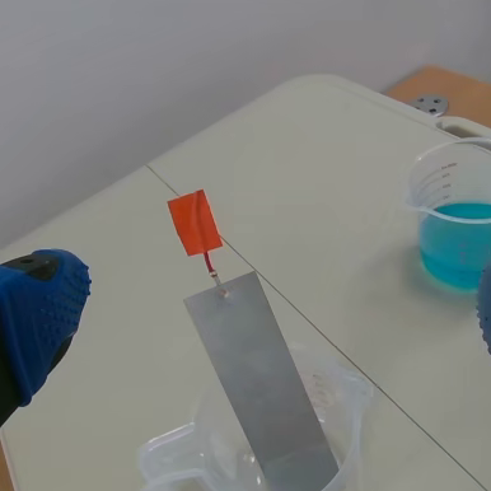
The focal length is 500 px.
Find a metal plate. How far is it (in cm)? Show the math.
Location: (232, 314)
Edge pixels: (232, 405), (299, 376)
Apparent span = √((299 - 232)² + (405 - 376)²) = 73 px
Actual span ≈ 4.2 cm
Distance = focal length × actual span / apparent span = 500 × 4.2 / 73 = 28.8 cm
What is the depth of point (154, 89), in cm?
73.7
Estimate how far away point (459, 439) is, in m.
0.314
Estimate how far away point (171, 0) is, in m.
0.684
